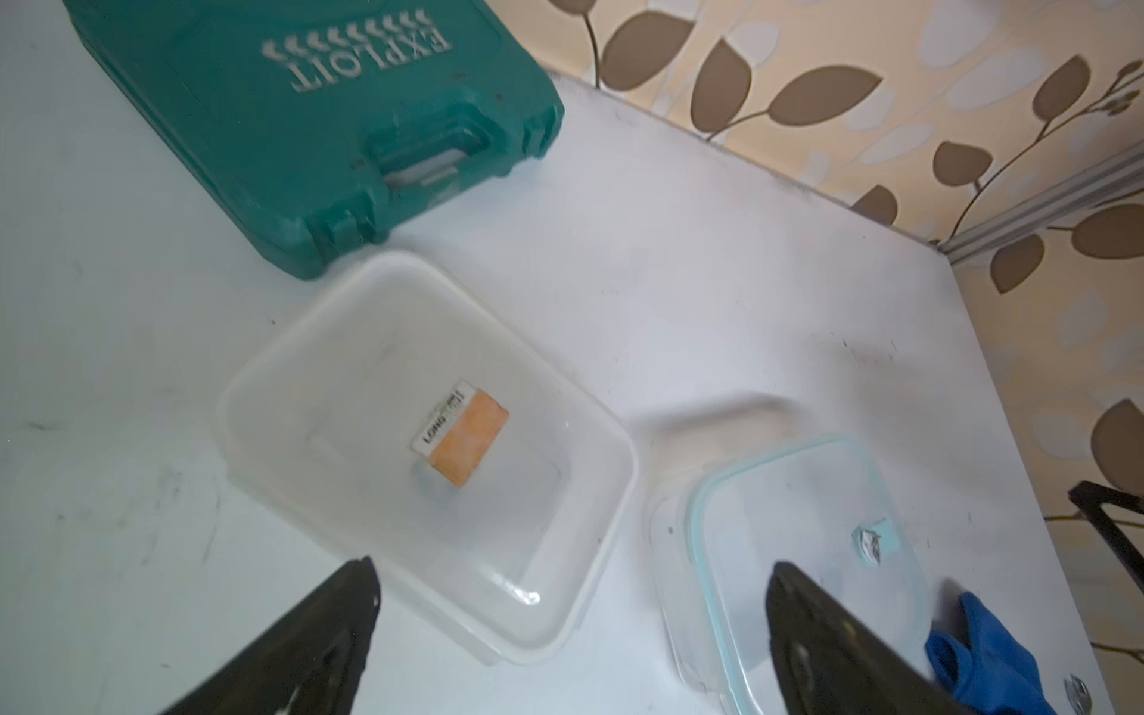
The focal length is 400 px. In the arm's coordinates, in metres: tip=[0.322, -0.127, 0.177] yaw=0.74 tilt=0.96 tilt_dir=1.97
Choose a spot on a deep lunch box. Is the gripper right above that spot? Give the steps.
Deep lunch box: pixel (358, 435)
Where the gripper would land: (450, 560)
Gap right in the picture: about -0.060 m
Gap up in the picture: about 0.063 m
Picture right, in the arm's axes = (cos(yaw), sin(yaw)) = (cos(0.74), sin(0.74)) = (0.738, 0.674)
Picture up, in the arm's axes = (-sin(yaw), cos(yaw)) = (-0.674, 0.738)
Move = gap right * picture right + gap up * picture up = -0.060 * (0.738, 0.674) + 0.063 * (-0.674, 0.738) = (-0.087, 0.006) m
Goal = tip + move = (0.322, -0.127) + (-0.087, 0.006) = (0.235, -0.121) m
Length of the move = sqrt((-0.087)^2 + 0.006^2) = 0.087 m
Lined up (within 0.02 m)? 0.087 >= 0.02, so no
